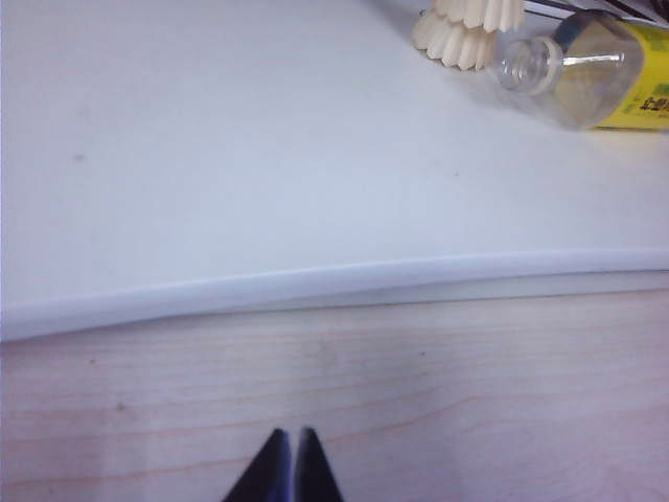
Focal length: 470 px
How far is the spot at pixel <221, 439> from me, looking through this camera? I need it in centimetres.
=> 18.1 cm
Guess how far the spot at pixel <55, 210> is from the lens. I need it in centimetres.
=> 15.9 cm
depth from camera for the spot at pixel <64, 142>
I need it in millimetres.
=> 180 mm
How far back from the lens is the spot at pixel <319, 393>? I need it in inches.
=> 8.0 in
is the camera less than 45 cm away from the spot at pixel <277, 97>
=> yes
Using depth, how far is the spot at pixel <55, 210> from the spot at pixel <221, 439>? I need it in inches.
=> 4.0 in
